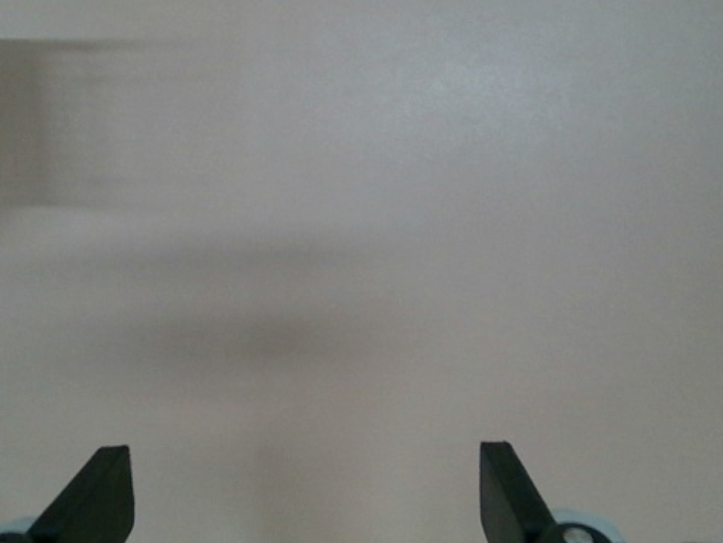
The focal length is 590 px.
Q1. Does the surface at (380, 183) fall at a range of less than 40 cm from the camera?
A1. No.

Q2. the surface at (450, 505) or the surface at (404, 61) nearer to camera
Answer in a sentence.
A2. Comparing the surface at (450, 505) and the surface at (404, 61), the smaller distance from the camera belongs to the surface at (404, 61).

Q3. Depth to the surface at (109, 84), please. (in centimeters) Round it. Answer in a sentence.
A3. Seen from the camera, the surface at (109, 84) lies at a depth of 59 cm.

Q4. What's the range from the camera to the surface at (299, 165)? (in centimeters) Round it. Answer in a sentence.
A4. The surface at (299, 165) lies at roughly 61 cm from the camera.

